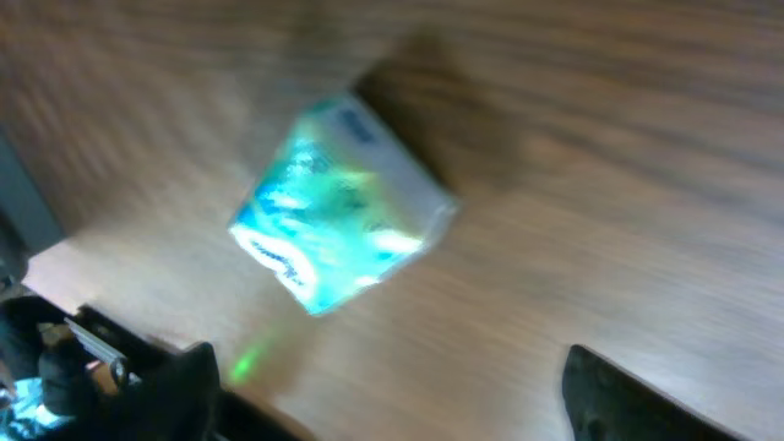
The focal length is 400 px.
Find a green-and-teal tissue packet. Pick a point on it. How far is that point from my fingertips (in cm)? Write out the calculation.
Where the fingertips would meet: pixel (387, 365), depth ≈ 9.5 cm
Green-and-teal tissue packet: pixel (347, 210), depth ≈ 11.3 cm
Ahead = object depth - fingertip depth = 11.3 - 9.5 = 1.8 cm
Right of the fingertips ≈ -1.1 cm
Down from the fingertips ≈ -3.7 cm
Total distance = √(ahead² + right² + down²) = √(1.8² + (-1.1)² + (-3.7)²) = 4.3 cm
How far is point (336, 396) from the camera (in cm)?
25.7
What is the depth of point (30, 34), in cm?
19.8
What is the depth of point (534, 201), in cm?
11.9
